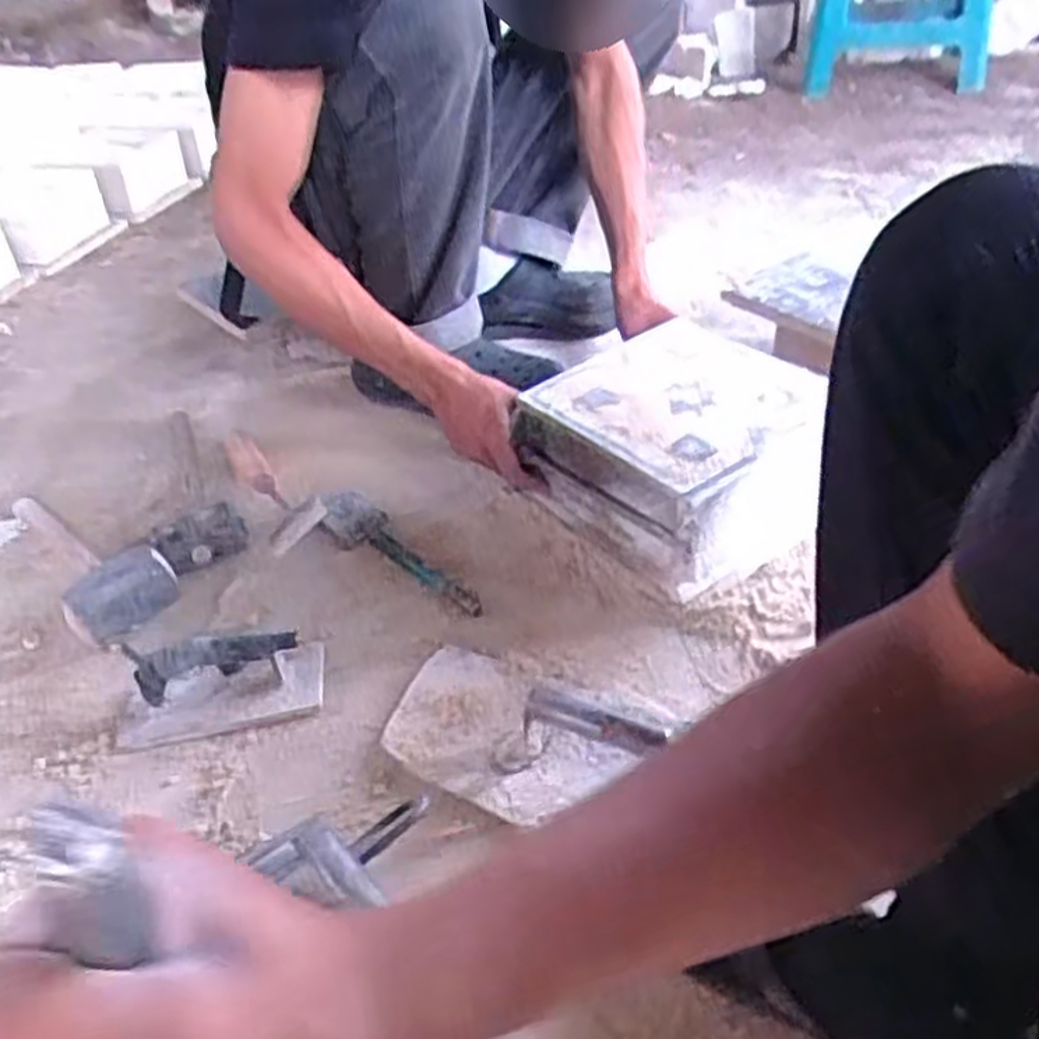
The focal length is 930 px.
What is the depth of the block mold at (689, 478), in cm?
91.6
